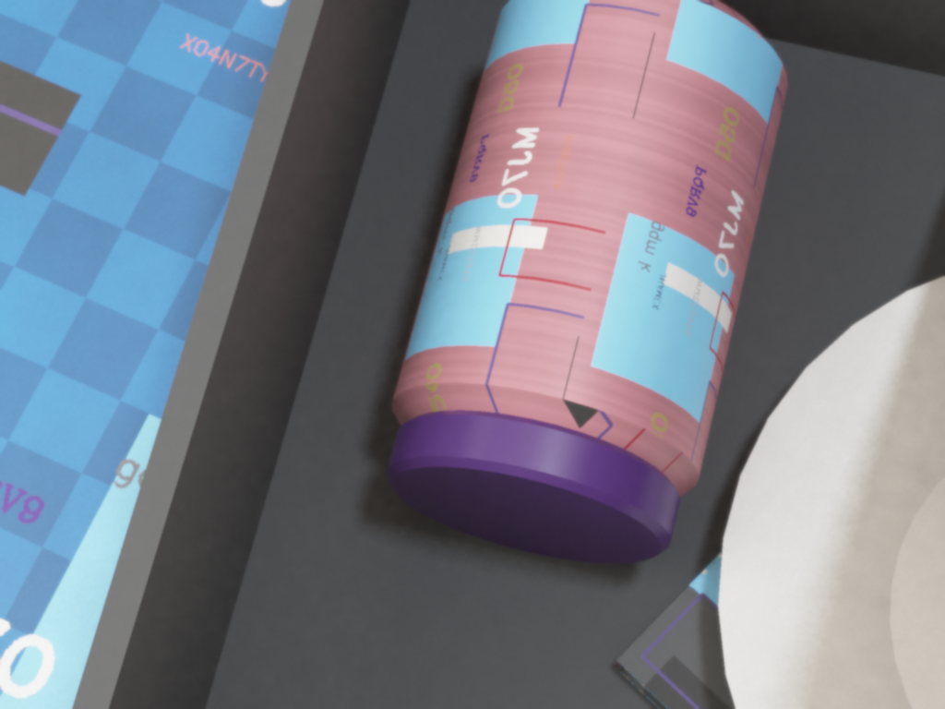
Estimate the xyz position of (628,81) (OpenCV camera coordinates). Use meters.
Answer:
(0.039, -0.069, 0.579)

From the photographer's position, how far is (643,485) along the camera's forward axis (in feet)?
1.84

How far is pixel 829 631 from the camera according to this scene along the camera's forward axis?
58.6 cm

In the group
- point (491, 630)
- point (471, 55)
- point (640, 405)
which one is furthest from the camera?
point (471, 55)

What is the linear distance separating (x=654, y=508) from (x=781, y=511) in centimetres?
5.0

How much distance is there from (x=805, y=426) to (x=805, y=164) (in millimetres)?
90

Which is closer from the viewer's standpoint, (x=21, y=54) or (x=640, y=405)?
(x=640, y=405)

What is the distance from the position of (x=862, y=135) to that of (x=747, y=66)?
81mm

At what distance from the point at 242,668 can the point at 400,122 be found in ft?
0.54

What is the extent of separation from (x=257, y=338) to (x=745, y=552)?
0.452ft

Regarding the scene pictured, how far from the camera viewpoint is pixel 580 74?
1.907 feet

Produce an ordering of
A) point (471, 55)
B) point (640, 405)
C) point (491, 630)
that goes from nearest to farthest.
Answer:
point (640, 405) < point (491, 630) < point (471, 55)

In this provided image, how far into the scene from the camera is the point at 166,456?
0.51 meters

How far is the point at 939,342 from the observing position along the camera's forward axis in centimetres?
61.9

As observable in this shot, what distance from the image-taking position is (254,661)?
0.61 metres

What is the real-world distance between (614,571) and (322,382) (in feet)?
0.32

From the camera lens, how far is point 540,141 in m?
0.58

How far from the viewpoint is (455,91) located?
2.189 feet

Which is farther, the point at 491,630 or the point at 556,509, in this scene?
the point at 491,630

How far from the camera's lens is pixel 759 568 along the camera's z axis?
0.59 meters

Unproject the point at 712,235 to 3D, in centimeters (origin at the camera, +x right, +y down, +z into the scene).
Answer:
(6.1, -3.0, 57.9)

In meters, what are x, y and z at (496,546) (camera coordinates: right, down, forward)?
(0.006, 0.052, 0.622)

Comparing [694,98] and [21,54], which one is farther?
[21,54]
